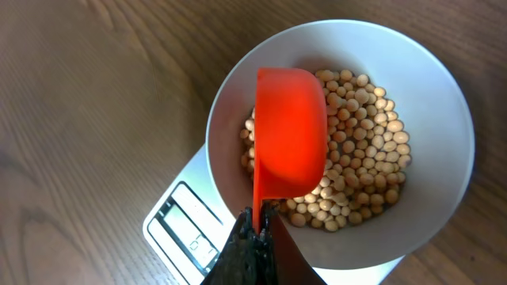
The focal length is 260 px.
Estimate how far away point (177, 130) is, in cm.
24.3
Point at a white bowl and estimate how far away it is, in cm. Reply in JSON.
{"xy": [335, 44], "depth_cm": 13.6}
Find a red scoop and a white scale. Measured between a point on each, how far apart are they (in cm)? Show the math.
Red scoop: at (291, 119), depth ≈ 10.0 cm
White scale: at (188, 222), depth ≈ 20.1 cm
Offset in the image plane ≈ 9.6 cm
Depth offset = 20.1 − 10.0 = 10.1 cm
Distance = √(offset in the image plane² + depth offset²) = √(9.6² + 10.1²) = 13.9 cm
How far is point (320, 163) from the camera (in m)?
0.10
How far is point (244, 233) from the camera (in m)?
0.08
